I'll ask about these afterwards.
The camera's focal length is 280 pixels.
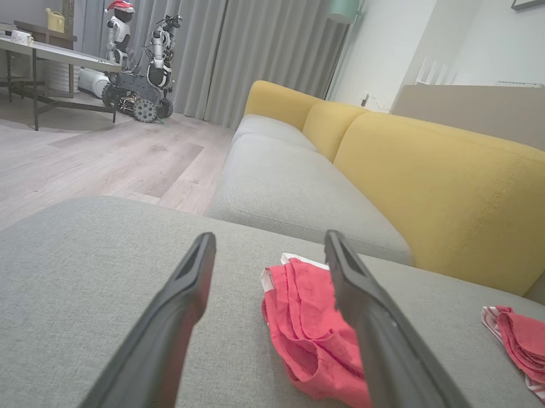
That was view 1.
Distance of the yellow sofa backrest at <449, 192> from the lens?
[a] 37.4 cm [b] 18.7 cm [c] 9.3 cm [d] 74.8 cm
[d]

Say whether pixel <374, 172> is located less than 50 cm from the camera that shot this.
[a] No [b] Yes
[a]

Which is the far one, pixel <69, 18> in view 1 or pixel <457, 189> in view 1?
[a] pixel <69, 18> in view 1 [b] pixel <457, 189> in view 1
[a]

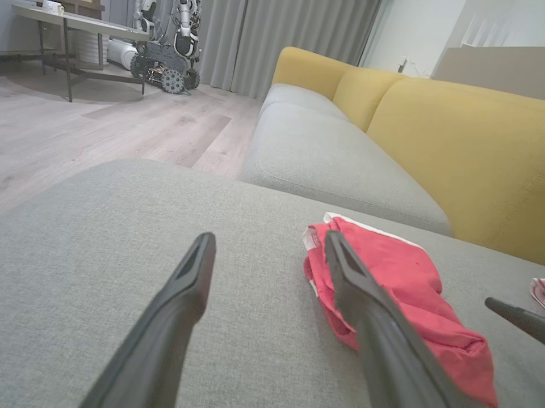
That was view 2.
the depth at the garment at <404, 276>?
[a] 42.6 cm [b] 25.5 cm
[b]

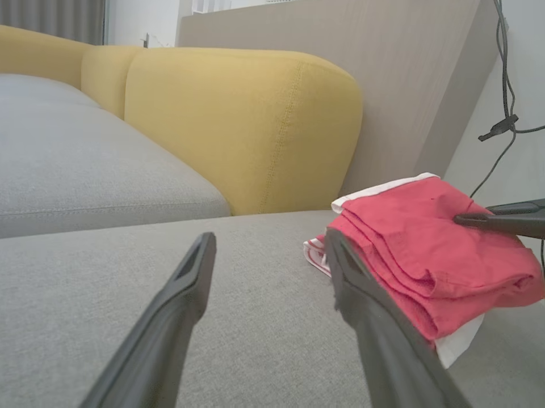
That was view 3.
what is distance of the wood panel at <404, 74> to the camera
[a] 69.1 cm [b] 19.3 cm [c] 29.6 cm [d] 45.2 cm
[a]

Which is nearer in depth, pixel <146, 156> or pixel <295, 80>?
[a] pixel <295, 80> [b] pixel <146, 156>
[a]

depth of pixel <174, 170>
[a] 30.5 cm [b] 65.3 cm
[b]

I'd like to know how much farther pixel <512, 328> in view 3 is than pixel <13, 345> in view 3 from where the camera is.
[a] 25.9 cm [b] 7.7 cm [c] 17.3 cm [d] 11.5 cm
[c]

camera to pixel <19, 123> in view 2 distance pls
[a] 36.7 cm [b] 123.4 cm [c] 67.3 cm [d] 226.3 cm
[b]

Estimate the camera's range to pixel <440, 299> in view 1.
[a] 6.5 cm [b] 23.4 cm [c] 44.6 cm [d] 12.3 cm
[c]

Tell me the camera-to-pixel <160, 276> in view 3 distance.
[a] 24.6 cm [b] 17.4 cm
[a]

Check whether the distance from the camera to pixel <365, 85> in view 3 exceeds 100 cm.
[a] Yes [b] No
[b]

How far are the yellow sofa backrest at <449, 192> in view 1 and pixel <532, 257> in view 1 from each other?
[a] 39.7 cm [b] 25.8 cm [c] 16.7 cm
[b]

